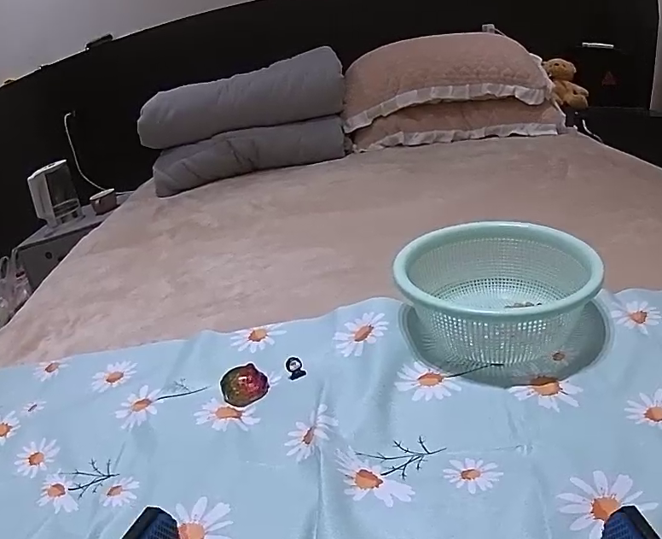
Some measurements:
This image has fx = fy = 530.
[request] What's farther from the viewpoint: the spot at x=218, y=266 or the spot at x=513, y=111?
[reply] The spot at x=513, y=111.
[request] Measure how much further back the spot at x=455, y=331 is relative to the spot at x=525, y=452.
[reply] 0.101 meters.
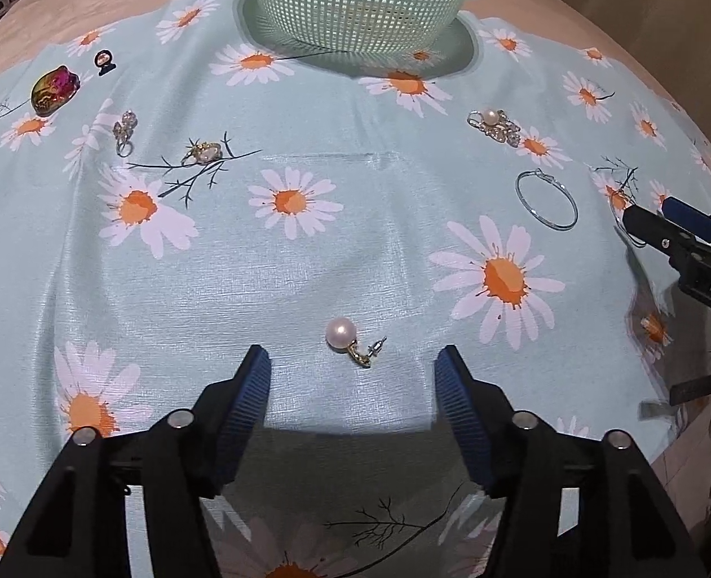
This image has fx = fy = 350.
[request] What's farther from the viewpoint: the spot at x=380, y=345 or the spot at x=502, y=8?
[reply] The spot at x=502, y=8.
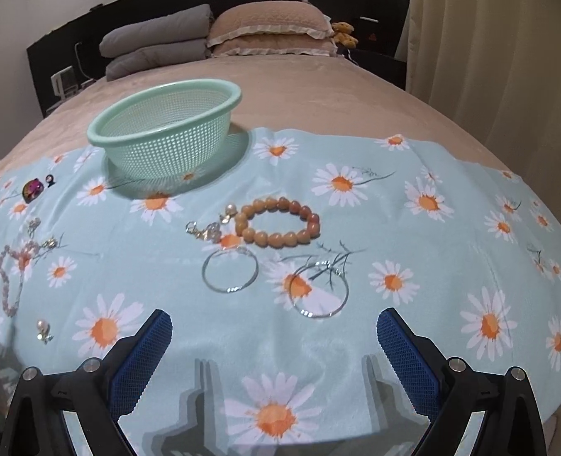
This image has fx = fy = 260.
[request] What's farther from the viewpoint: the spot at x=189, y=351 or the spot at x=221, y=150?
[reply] The spot at x=221, y=150.
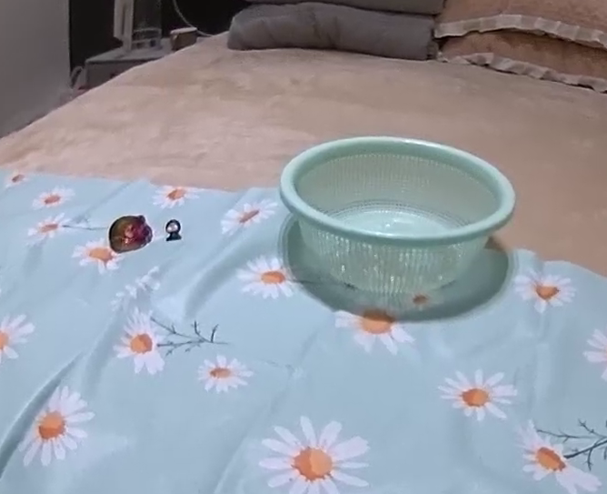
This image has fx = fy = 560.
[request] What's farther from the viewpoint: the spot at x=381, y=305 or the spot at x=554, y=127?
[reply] The spot at x=554, y=127.
